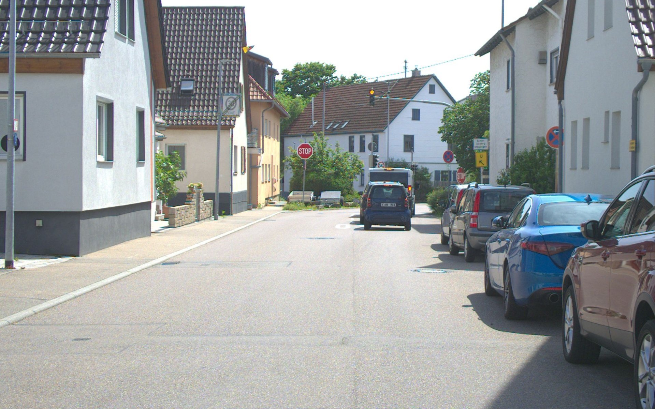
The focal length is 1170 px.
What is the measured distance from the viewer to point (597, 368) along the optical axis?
977 cm

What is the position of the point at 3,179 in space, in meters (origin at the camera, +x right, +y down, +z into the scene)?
(-6.29, -0.40, 22.86)

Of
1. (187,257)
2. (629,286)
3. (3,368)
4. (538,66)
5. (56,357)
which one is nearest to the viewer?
(629,286)

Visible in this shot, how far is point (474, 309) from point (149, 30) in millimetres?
16411

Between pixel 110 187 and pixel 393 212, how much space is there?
1514cm

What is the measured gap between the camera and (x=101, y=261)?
22.1m

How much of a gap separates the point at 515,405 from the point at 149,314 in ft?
21.7

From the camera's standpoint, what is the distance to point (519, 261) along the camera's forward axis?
12871 mm

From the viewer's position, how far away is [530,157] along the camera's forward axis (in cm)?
3810

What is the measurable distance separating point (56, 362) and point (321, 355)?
2309 mm

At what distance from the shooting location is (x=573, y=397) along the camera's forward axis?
855 cm

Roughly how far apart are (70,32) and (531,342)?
1422 centimetres

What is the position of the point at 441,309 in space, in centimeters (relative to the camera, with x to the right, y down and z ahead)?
(145, 135, 1462)

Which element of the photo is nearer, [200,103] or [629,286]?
[629,286]

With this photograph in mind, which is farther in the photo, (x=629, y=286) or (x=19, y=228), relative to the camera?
(x=19, y=228)

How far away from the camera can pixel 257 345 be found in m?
11.0

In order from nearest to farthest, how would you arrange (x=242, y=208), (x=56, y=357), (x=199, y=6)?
(x=56, y=357)
(x=242, y=208)
(x=199, y=6)

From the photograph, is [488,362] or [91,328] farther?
[91,328]

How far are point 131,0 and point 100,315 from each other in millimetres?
14679

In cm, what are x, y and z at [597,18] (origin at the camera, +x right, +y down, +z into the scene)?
(627, -415, 2690)

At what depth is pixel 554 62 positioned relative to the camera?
129 feet

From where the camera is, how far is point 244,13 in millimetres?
54868

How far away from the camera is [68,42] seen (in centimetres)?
2278
